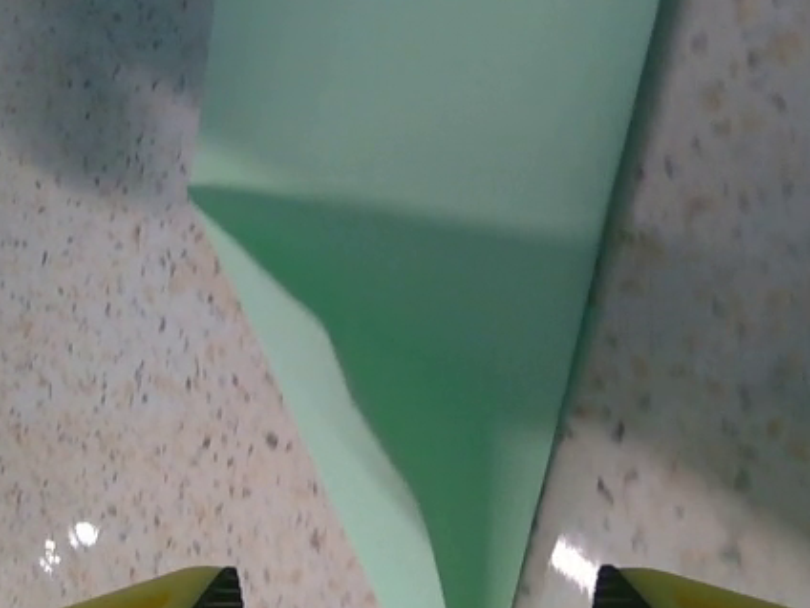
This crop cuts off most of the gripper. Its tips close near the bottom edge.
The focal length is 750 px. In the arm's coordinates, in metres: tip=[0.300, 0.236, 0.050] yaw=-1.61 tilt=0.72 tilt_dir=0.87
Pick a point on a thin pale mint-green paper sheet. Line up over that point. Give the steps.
Thin pale mint-green paper sheet: at (432, 23)
Spot straight below the gripper: (562, 518)
Offset right in the picture: about -0.024 m
Offset up in the picture: about 0.088 m
Picture right, in the arm's axes = (cos(yaw), sin(yaw)) = (cos(-1.61), sin(-1.61)) = (-0.039, -0.999)
Picture up, in the arm's axes = (-sin(yaw), cos(yaw)) = (0.999, -0.039)
Move = offset right * picture right + offset up * picture up = -0.024 * (-0.039, -0.999) + 0.088 * (0.999, -0.039) = (0.089, 0.021) m
Goal = tip + move = (0.300, 0.236) + (0.089, 0.021) = (0.389, 0.257) m
Distance to move = sqrt(0.089^2 + 0.021^2) = 0.091 m
Lined up before moving (within 0.02 m)? 0.091 >= 0.02, so no
